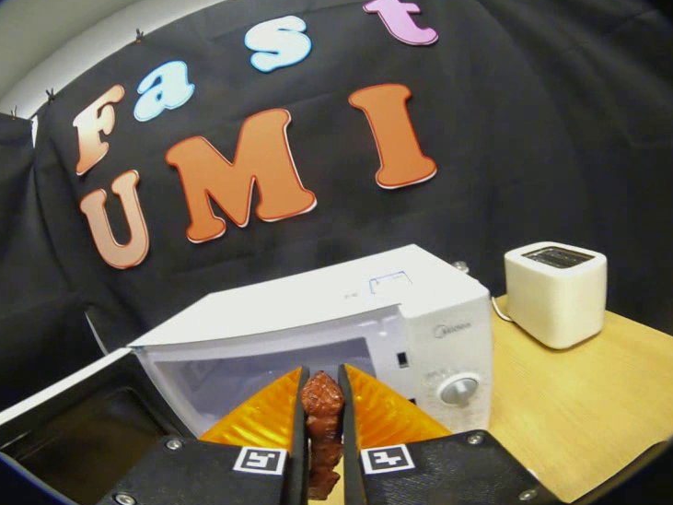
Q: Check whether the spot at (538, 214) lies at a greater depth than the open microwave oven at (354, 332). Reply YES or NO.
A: YES
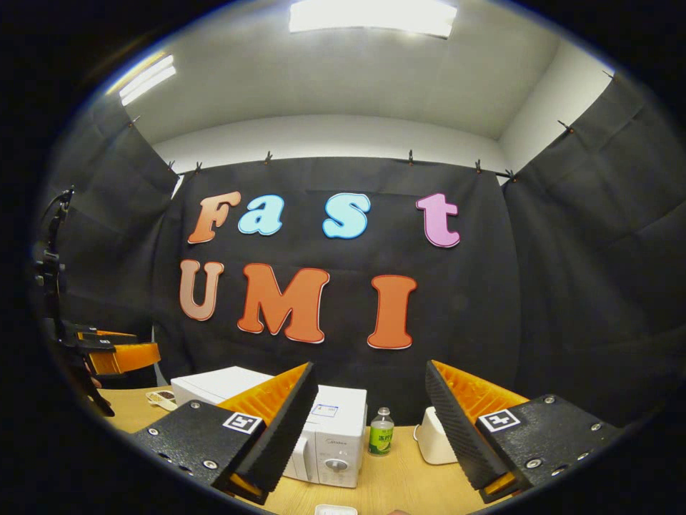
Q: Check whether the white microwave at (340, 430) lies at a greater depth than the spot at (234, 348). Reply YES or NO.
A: NO
